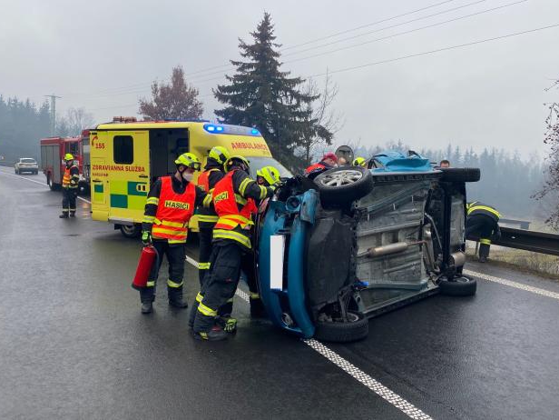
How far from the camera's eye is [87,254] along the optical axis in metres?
9.60

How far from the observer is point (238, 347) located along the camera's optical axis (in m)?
4.87

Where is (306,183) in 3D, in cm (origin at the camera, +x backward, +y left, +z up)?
(-503, -27, 27)

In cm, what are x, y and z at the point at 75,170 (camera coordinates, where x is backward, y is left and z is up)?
(-1461, 587, 114)

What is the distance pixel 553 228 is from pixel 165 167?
1474 centimetres

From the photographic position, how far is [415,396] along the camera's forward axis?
382cm

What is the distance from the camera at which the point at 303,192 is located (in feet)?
16.7

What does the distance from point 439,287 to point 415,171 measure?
5.42ft

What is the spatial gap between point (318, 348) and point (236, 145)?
6.40m

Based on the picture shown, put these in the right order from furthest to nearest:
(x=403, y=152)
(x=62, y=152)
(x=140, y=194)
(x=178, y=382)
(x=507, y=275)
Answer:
(x=62, y=152), (x=140, y=194), (x=507, y=275), (x=403, y=152), (x=178, y=382)

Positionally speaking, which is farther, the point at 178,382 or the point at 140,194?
the point at 140,194

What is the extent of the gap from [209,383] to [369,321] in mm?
2172

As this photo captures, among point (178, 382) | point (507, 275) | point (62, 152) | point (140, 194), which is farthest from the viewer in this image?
point (62, 152)

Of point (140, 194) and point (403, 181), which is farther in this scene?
point (140, 194)

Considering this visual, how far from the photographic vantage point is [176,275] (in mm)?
6138

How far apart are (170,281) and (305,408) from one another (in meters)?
3.04

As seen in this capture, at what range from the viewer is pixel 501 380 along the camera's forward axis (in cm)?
413

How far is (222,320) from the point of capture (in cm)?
533

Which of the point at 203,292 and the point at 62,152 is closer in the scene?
the point at 203,292

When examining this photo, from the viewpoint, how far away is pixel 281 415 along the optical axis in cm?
355

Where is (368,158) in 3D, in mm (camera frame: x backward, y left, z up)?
(-6699, -1186, 680)

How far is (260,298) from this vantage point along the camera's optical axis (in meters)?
5.38

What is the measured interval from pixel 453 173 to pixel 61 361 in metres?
5.07
